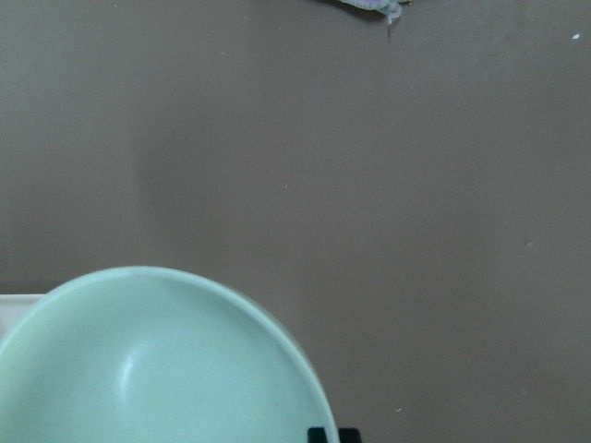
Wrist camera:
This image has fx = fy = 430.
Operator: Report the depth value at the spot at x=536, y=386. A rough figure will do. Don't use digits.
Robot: two hundred sixty-three millimetres
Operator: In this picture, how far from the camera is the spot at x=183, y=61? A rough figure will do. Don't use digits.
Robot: three hundred twenty-one millimetres
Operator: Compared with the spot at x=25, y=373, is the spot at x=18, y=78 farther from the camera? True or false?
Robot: true
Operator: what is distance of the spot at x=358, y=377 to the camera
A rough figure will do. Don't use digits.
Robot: two hundred ninety-five millimetres
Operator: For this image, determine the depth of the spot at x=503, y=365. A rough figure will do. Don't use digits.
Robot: two hundred sixty-eight millimetres
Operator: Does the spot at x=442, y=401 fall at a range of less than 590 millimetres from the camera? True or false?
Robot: true
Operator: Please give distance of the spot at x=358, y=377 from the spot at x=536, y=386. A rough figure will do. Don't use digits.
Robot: one hundred eleven millimetres
